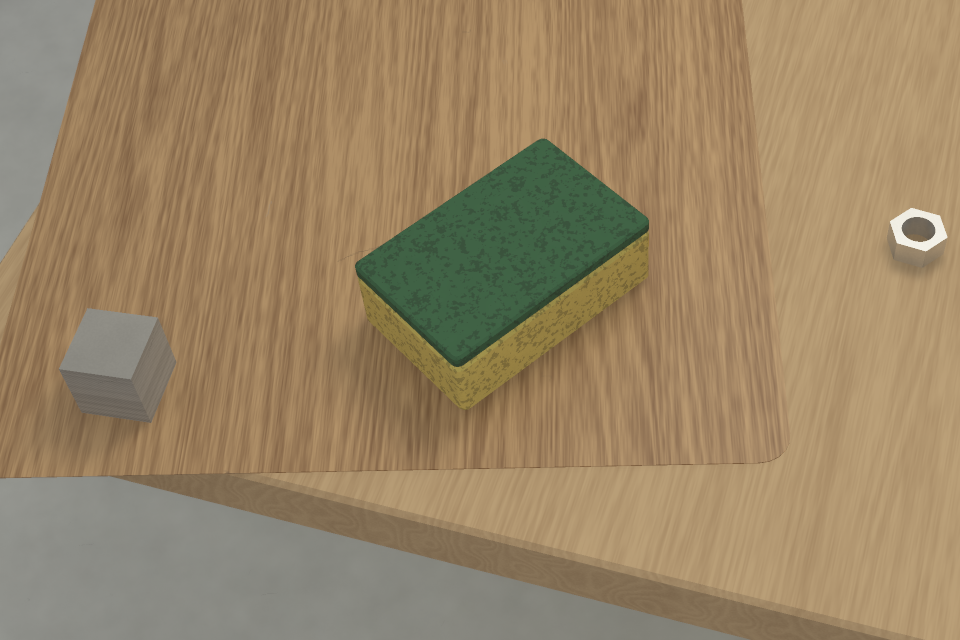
What depth does the camera see the nut at [921, 227] at? A rough figure will do. Write numbers in words. -> fifty-nine centimetres
what depth is the sponge at [504, 271] at
A rough figure will do. Write numbers in words. -> fifty-five centimetres
Which is closer to where the photo was taken from, the spot at pixel [105, 335] or the spot at pixel [4, 114]? -> the spot at pixel [105, 335]
the spot at pixel [354, 586] or the spot at pixel [489, 363] nearer to camera -> the spot at pixel [489, 363]
